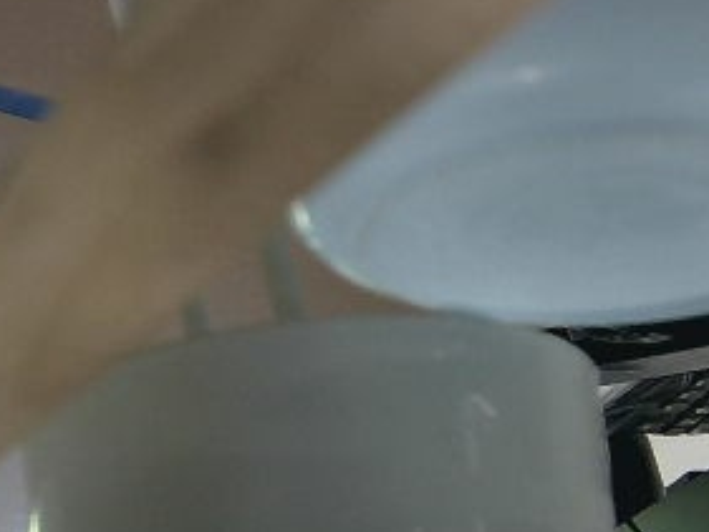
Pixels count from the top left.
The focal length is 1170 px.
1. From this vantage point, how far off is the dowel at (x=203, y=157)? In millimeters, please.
56 millimeters
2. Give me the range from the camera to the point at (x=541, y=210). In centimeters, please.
10.1 centimeters
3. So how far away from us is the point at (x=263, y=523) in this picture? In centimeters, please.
10.2 centimeters
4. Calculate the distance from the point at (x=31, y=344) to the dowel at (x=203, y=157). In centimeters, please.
2.0 centimeters
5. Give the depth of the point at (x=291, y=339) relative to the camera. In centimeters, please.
10.5 centimeters
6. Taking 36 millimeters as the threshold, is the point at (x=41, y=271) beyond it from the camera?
yes
